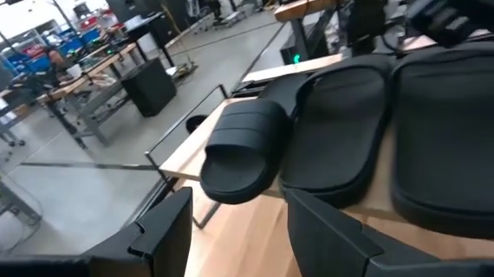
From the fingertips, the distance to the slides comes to 20.5 cm.
